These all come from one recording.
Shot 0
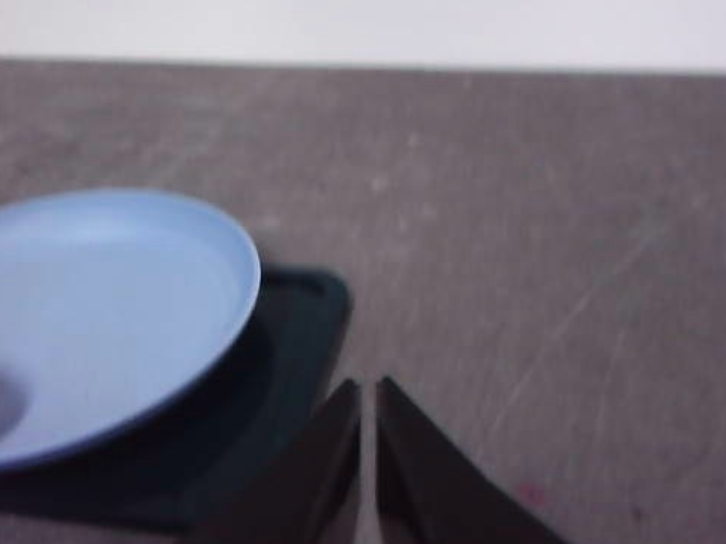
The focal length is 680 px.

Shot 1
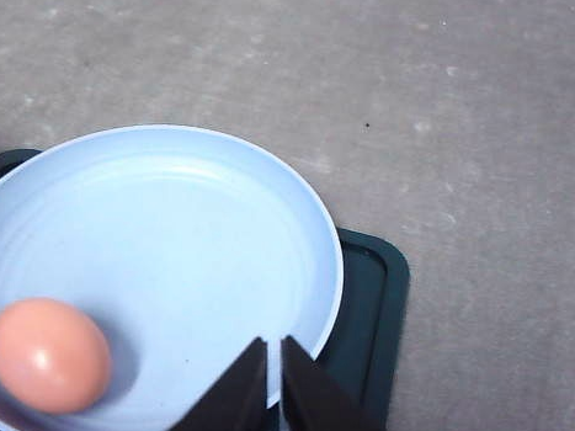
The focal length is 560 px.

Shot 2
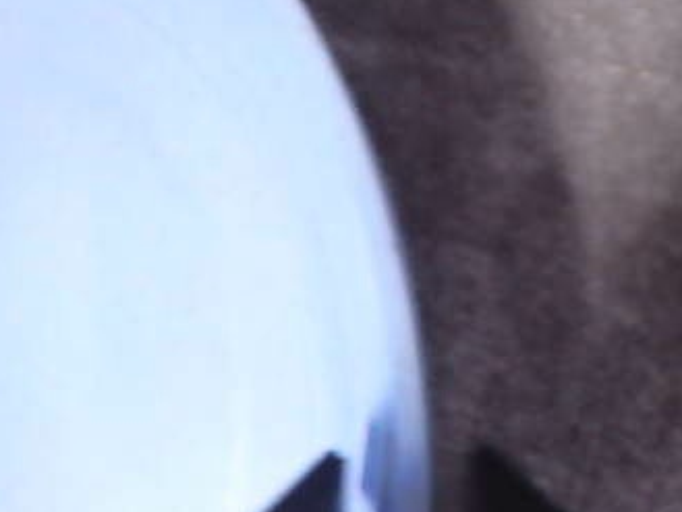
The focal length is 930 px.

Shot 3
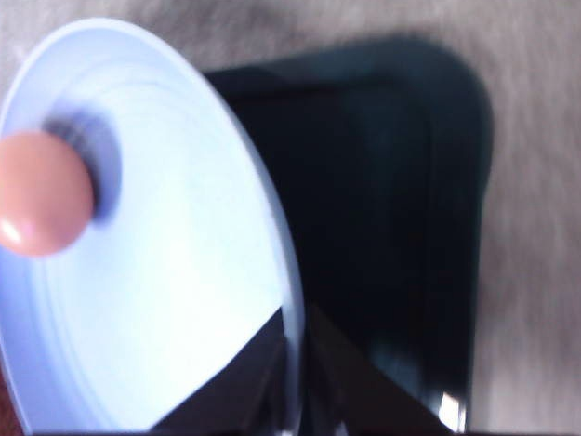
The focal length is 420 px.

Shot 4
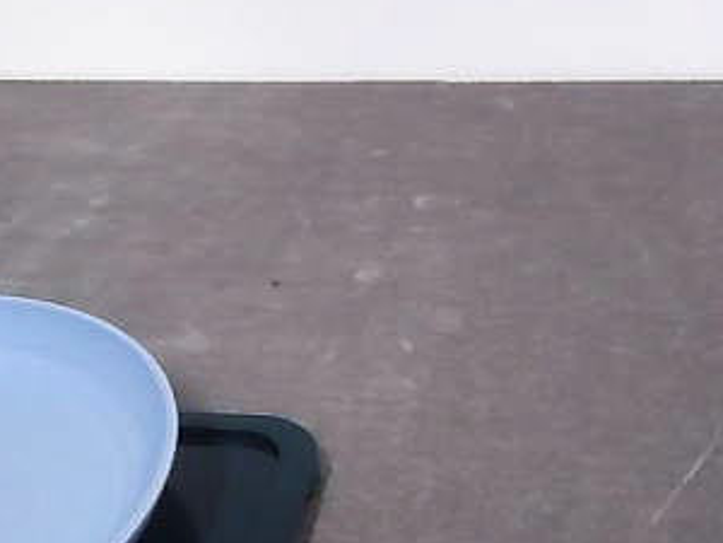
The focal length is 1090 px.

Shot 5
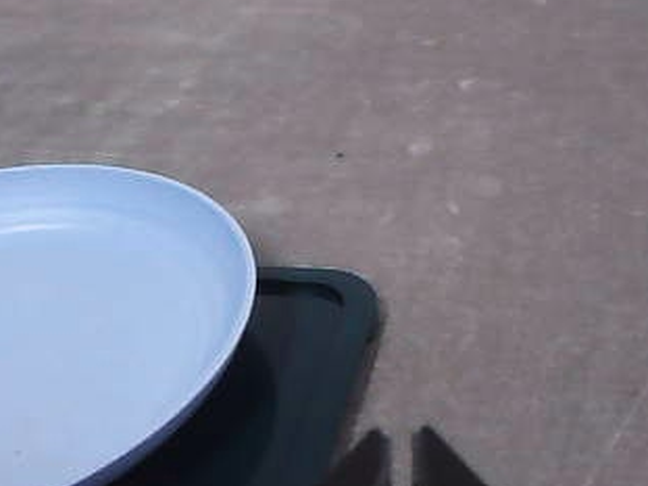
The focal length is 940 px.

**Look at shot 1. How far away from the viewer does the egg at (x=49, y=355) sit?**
The range from the camera to the egg at (x=49, y=355) is 22.7 cm.

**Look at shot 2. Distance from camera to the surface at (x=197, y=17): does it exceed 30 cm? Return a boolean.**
false

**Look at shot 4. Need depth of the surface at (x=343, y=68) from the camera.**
From the lens, the surface at (x=343, y=68) is about 72.1 cm away.

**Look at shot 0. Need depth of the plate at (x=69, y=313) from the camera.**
Seen from the camera, the plate at (x=69, y=313) lies at a depth of 34.6 cm.

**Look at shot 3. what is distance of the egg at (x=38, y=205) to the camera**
Seen from the camera, the egg at (x=38, y=205) lies at a depth of 16.4 cm.

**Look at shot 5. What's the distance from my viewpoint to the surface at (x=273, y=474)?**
The scene depth at the surface at (x=273, y=474) is 28.9 cm.

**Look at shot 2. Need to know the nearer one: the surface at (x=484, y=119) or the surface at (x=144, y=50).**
Of the surface at (x=484, y=119) and the surface at (x=144, y=50), the camera is closer to the surface at (x=484, y=119).

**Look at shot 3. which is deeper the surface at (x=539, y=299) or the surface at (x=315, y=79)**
Comparing the surface at (x=315, y=79) and the surface at (x=539, y=299), the more distant object is the surface at (x=315, y=79).

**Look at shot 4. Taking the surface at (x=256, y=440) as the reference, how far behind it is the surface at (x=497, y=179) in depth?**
The range offset of the surface at (x=497, y=179) beyond the surface at (x=256, y=440) is 21.2 cm.

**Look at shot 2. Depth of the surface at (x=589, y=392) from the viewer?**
From the lens, the surface at (x=589, y=392) is about 11.6 cm away.

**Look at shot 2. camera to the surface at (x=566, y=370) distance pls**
The distance between the lens and the surface at (x=566, y=370) is 11.8 cm.

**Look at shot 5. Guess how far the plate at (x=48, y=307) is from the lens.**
The z-distance from the camera to the plate at (x=48, y=307) is 36.5 cm.

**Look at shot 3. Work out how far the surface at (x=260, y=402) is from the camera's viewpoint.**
In camera coordinates, the surface at (x=260, y=402) has a depth of 7.3 cm.

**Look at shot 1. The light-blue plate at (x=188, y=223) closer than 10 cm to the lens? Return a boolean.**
false

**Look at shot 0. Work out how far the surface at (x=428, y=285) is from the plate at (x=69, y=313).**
The distance of the surface at (x=428, y=285) from the plate at (x=69, y=313) is about 18.6 cm.

